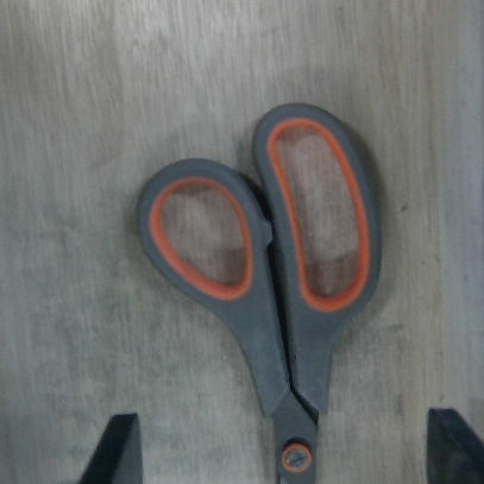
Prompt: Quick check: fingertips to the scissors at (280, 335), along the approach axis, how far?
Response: about 0.028m

